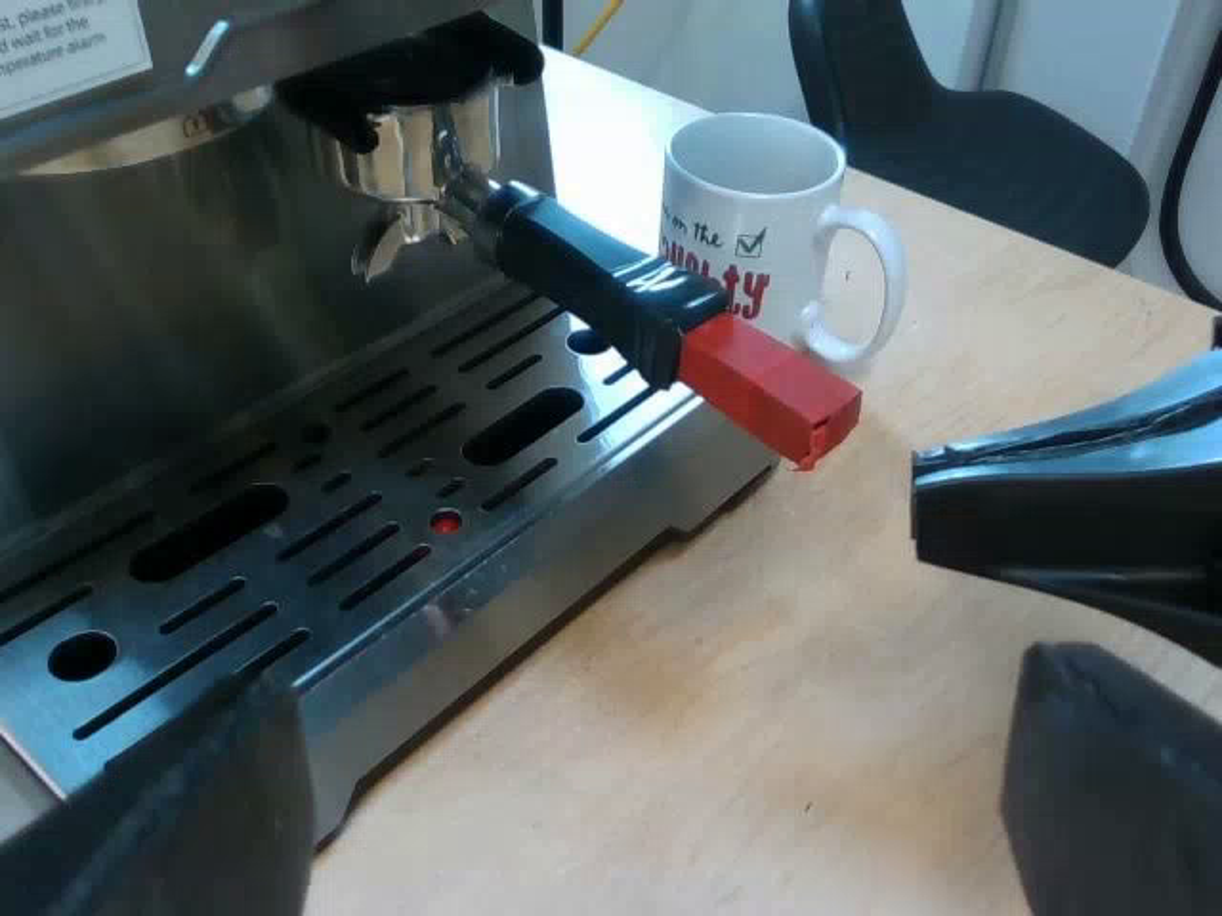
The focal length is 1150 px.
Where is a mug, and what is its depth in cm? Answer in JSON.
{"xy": [757, 220], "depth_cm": 49.6}
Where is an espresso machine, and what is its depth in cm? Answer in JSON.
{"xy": [153, 289], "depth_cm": 37.1}
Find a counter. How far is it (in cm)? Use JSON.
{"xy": [800, 687], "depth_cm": 41.6}
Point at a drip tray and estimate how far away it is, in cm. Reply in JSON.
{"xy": [495, 598], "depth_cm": 37.7}
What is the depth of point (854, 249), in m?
0.642
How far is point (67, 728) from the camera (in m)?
0.323
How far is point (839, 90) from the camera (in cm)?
105.0
